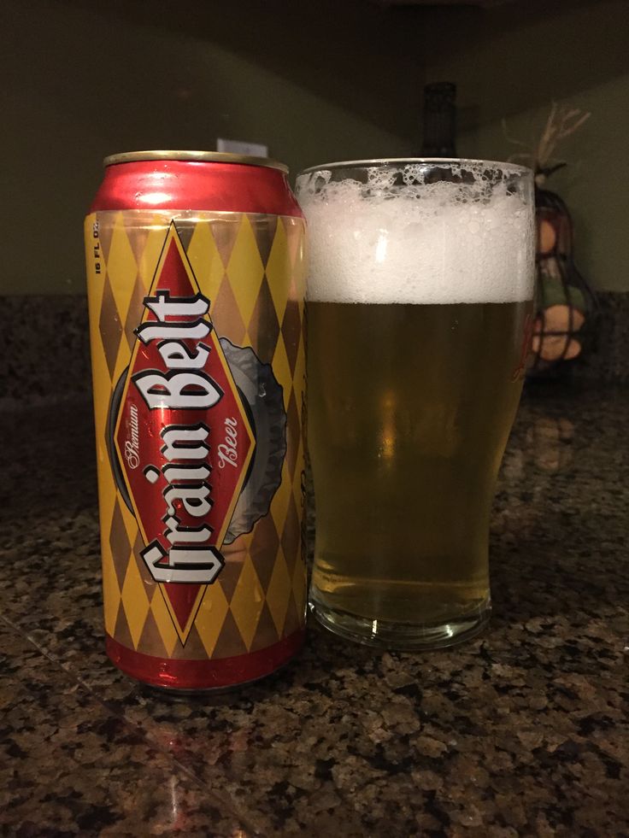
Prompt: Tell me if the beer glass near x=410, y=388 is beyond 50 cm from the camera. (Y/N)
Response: N

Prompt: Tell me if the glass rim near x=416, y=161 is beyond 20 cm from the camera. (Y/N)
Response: Y

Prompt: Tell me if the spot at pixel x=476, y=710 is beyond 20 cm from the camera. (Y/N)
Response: Y

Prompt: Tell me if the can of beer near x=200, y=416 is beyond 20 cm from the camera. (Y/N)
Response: Y

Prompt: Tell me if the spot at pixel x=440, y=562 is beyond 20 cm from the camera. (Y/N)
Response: Y

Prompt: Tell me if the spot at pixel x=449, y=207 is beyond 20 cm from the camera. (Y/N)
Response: Y

